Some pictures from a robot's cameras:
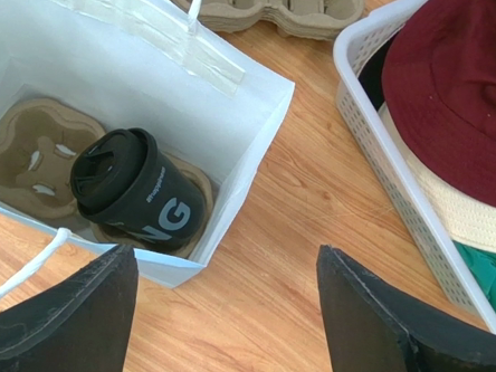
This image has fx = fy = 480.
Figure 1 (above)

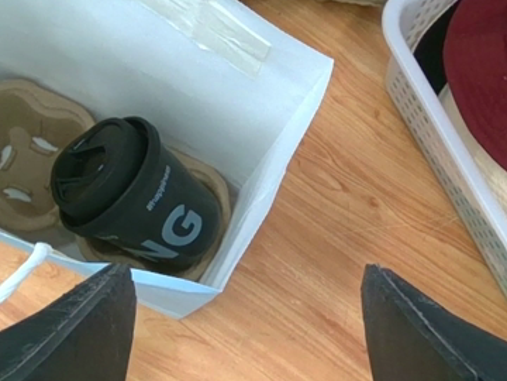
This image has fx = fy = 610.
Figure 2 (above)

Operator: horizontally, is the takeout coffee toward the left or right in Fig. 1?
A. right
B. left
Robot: B
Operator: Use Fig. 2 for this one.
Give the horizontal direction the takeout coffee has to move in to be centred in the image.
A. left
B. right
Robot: B
